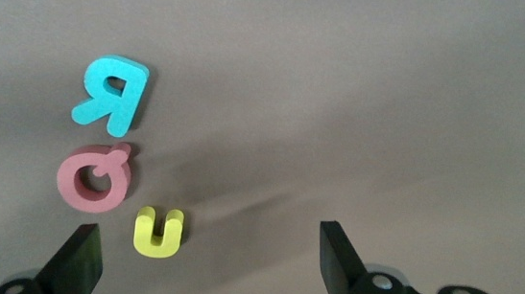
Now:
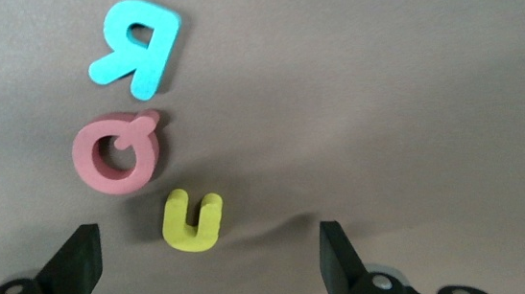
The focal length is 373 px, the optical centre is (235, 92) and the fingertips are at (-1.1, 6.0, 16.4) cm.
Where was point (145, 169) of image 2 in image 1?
[119, 192]
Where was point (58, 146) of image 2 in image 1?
[43, 172]
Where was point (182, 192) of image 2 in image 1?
[150, 209]
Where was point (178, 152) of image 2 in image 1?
[147, 176]
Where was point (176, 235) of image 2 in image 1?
[144, 245]
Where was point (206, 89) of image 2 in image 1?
[170, 126]
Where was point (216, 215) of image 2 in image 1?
[178, 228]
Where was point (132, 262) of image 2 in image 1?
[108, 266]
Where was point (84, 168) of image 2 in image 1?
[67, 191]
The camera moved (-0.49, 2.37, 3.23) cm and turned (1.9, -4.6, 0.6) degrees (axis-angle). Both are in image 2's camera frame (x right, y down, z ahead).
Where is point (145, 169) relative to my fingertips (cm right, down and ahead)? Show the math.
Same point in image 1: (119, 192)
Lens distortion: small
Without the rotation = (119, 192) rotated by (-1.9, 4.6, -0.6) degrees = (151, 204)
Shift in y = 204 - 169 = 35 px
Pixels from centre = 204 - 92 = 112 px
Depth = (focal length · move down - pixels from centre · move ahead) / shift = (373 · 2.37 - 112 · 3.23) / 35 = (884.01 - 361.76) / 35 = 522.25 / 35 = 14.9 cm
Right of the camera = (x - centre x) · depth / focal length = (145 - 235) · 14.9 / 373 = -3.6 cm
Down from the camera = (y - centre y) · depth / focal length = (169 - 92) · 14.9 / 373 = 3.1 cm
From the fingertips = (right, down, depth) - fingertips = (-3.6, 3.1, 14.9) - (-1.1, 6.0, 16.4) = (-2.5, -2.9, -1.5) cm
If I closed now, would that point be between the fingertips? no
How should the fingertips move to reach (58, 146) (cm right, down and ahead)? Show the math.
Same point in image 1: (43, 172)
Lens distortion: small
Without the rotation = (43, 172) rotated by (-1.9, 4.6, -0.6) degrees = (79, 184)
Shift in y = 184 - 146 = 38 px
Pixels from centre = 184 - 92 = 92 px
Depth = (focal length · move down - pixels from centre · move ahead) / shift = (373 · 2.37 - 92 · 3.23) / 38 = (884.01 - 297.16) / 38 = 586.85 / 38 = 15.4 cm
Right of the camera = (x - centre x) · depth / focal length = (58 - 235) · 15.4 / 373 = -7.3 cm
Down from the camera = (y - centre y) · depth / focal length = (146 - 92) · 15.4 / 373 = 2.2 cm
From the fingertips = (right, down, depth) - fingertips = (-7.3, 2.2, 15.4) - (-1.1, 6.0, 16.4) = (-6.2, -3.8, -1.0) cm
If I closed now, would that point be between the fingertips? no
